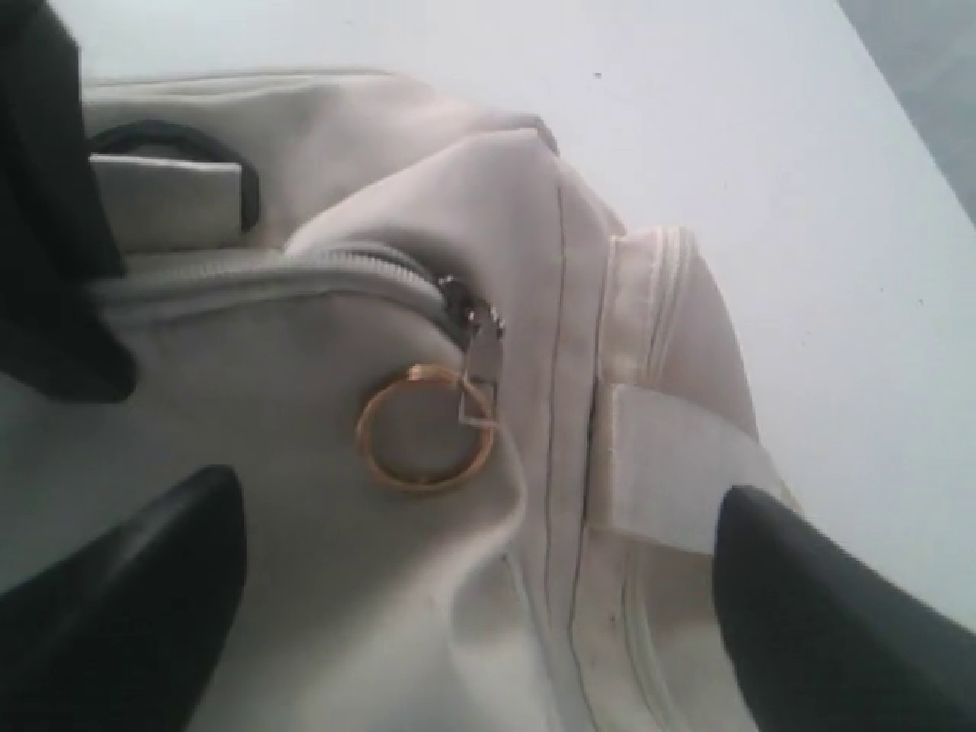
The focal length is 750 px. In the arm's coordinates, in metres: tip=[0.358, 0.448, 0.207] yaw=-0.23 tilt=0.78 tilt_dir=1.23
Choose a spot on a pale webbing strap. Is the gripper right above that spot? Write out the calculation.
Pale webbing strap: at (668, 458)
Spot straight below the gripper: (414, 612)
Error right in the picture ≈ 0.057 m
Error up in the picture ≈ 0.031 m
Picture right, in the arm's axes = (cos(yaw), sin(yaw)) = (cos(-0.23), sin(-0.23)) = (0.974, -0.228)
Picture up, in the arm's axes = (-sin(yaw), cos(yaw)) = (0.228, 0.974)
Move = error right × picture right + error up × picture up = 0.057 × (0.974, -0.228) + 0.031 × (0.228, 0.974) = (0.063, 0.017) m
Target = tip + move = (0.358, 0.448) + (0.063, 0.017) = (0.421, 0.465) m
Length of the move = √(0.063² + 0.017²) = 0.065 m
Lined up (within 0.02 m)? 0.065 ≥ 0.02, so no
